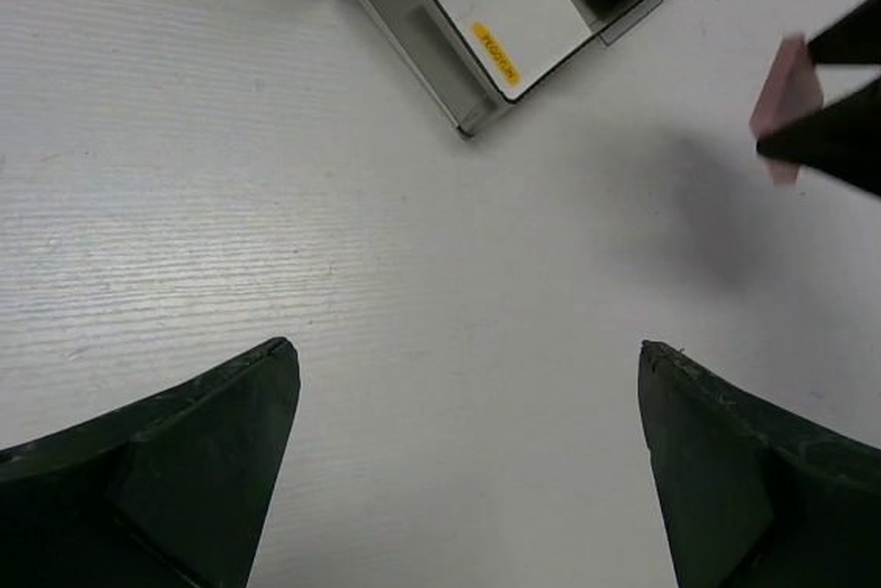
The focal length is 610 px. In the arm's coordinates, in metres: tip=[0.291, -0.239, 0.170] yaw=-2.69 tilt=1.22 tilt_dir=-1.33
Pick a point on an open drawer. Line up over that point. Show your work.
Open drawer: at (407, 14)
Where the gripper would land: (304, 402)
Offset right in the image ≈ 0.026 m
Offset up in the image ≈ 0.195 m
Image right, in the arm's axes = (cos(yaw), sin(yaw)) = (cos(-2.69), sin(-2.69)) = (-0.900, -0.436)
Image up, in the arm's axes = (-sin(yaw), cos(yaw)) = (0.436, -0.900)
Move = offset right × image right + offset up × image up = 0.026 × (-0.900, -0.436) + 0.195 × (0.436, -0.900) = (0.062, -0.187) m
Goal = tip + move = (0.291, -0.239) + (0.062, -0.187) = (0.353, -0.426) m
Distance to move = √(0.062² + (-0.187)²) = 0.197 m
Lined up before moving (within 0.02 m)? 0.197 ≥ 0.02, so no
